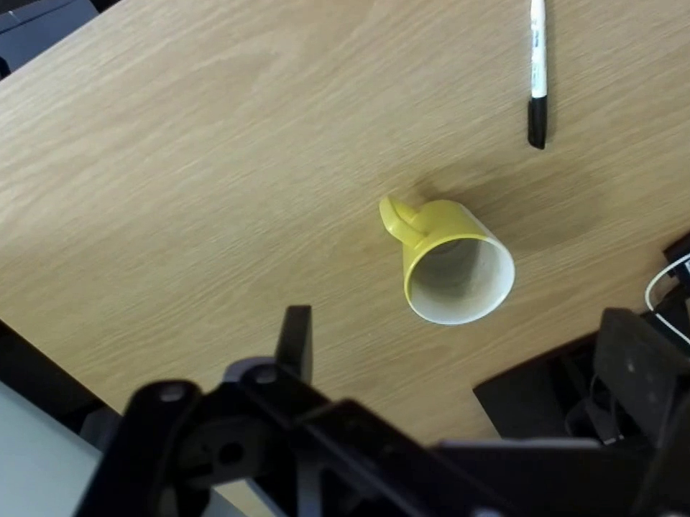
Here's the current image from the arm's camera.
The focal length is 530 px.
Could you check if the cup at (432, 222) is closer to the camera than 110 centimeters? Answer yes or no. Yes
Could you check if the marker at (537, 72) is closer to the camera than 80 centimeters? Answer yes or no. Yes
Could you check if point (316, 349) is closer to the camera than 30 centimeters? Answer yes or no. No
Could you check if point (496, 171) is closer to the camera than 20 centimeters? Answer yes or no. No
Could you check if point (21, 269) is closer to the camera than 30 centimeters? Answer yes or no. No
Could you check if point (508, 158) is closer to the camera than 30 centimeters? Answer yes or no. No
